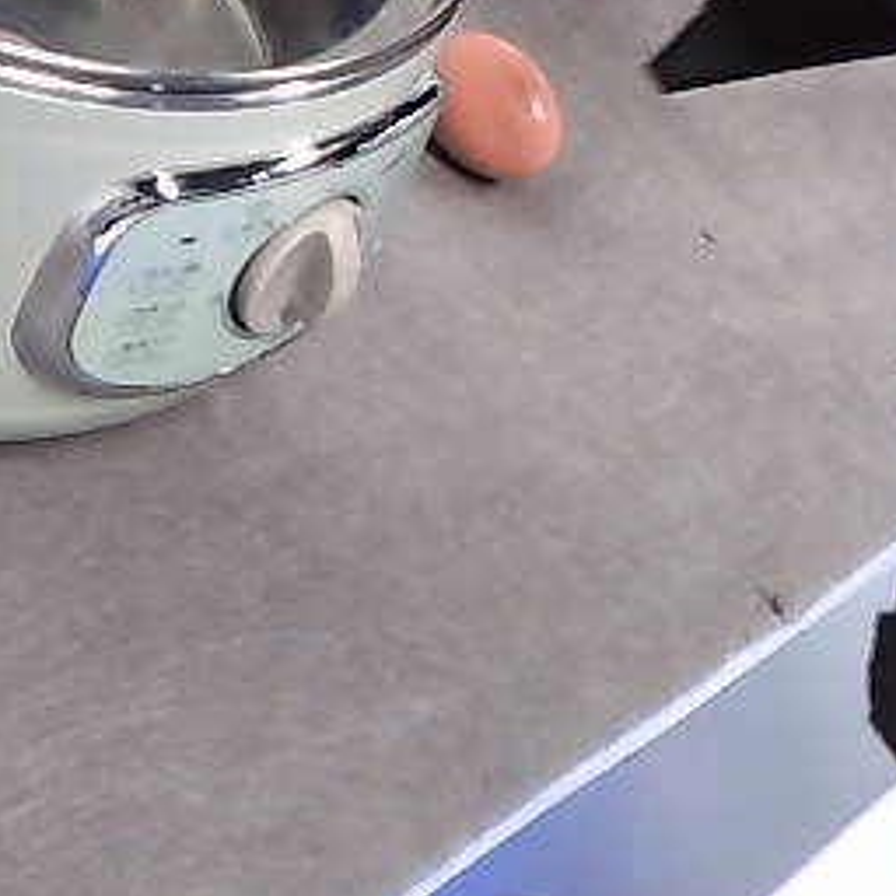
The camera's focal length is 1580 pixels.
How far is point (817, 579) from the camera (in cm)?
50.7
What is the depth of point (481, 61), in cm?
56.1
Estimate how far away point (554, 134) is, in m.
0.57
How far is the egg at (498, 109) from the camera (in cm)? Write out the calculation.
True size ~ 5.1 cm
Opposite edges: (498, 36), (498, 176)
Apparent size = 176 - 36 = 140 px
Distance = focal length * true size / apparent size = 1580 * 5.1 / 140 = 57.6 cm
